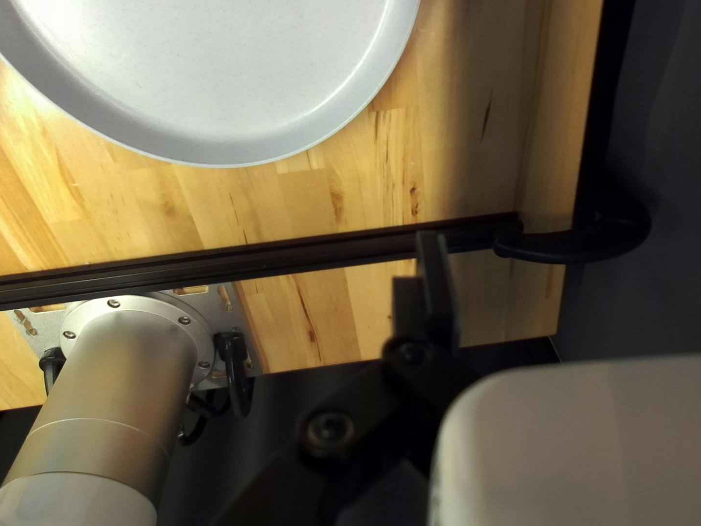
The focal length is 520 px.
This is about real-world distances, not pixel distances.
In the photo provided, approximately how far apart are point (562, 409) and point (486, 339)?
17.29 inches

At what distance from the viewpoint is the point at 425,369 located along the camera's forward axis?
0.321ft

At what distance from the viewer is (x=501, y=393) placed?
0.07m

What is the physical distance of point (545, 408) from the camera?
71 millimetres

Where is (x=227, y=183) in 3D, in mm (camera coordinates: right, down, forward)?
(-89, -58, 381)

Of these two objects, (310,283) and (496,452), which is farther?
(310,283)

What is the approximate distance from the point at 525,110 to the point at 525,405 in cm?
32.5

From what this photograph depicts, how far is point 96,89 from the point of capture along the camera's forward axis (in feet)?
1.09

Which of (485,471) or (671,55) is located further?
(671,55)

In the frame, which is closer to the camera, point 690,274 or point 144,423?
point 144,423

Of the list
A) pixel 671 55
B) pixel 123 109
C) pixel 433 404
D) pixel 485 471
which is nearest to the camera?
pixel 485 471

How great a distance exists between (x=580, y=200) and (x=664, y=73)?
4.45 inches

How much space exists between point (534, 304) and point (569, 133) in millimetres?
166

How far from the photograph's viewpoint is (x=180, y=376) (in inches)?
16.33

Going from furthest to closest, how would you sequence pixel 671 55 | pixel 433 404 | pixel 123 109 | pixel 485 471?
pixel 671 55 > pixel 123 109 > pixel 433 404 > pixel 485 471

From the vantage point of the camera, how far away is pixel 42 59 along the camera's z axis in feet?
1.03

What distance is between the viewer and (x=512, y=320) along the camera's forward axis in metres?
0.48

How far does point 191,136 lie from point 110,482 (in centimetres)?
22.6

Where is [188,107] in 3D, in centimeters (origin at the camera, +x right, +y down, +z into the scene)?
(-10.6, -10.2, 34.4)

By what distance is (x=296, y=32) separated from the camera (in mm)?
318

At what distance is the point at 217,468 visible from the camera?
24.65 inches

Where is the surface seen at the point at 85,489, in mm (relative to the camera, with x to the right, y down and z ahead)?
(-156, 134, 315)

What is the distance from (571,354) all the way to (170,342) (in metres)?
0.45
